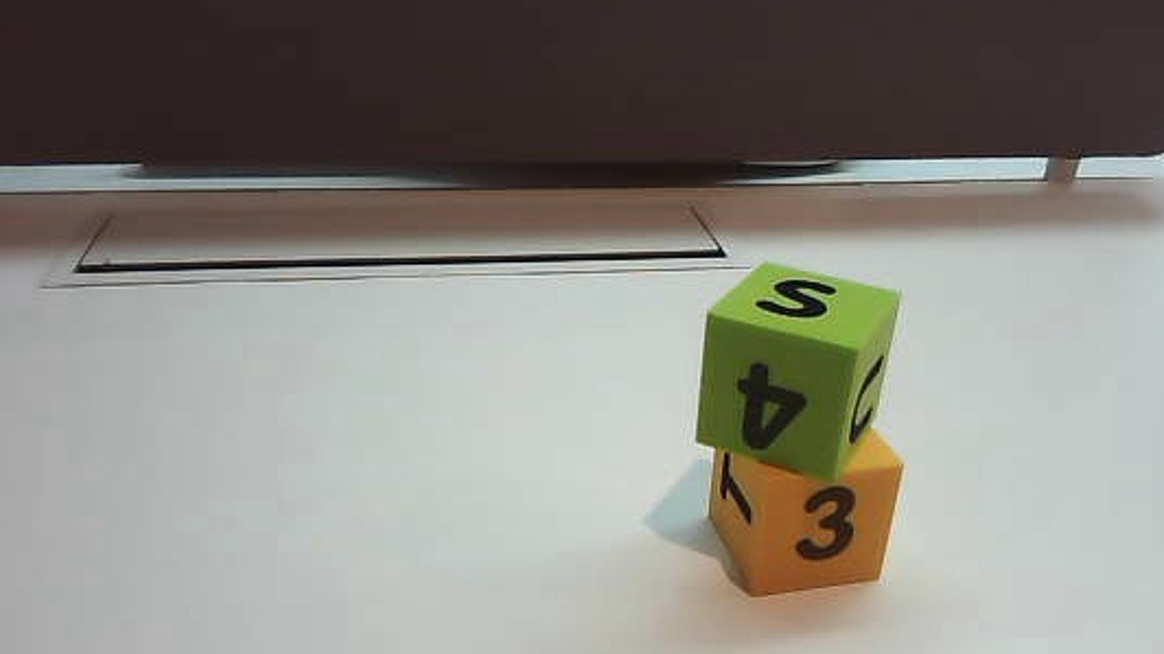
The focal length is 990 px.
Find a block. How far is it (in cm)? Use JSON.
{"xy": [795, 353], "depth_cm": 31.0}
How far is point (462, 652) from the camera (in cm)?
32.2
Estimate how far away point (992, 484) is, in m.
0.422
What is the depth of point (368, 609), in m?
0.338
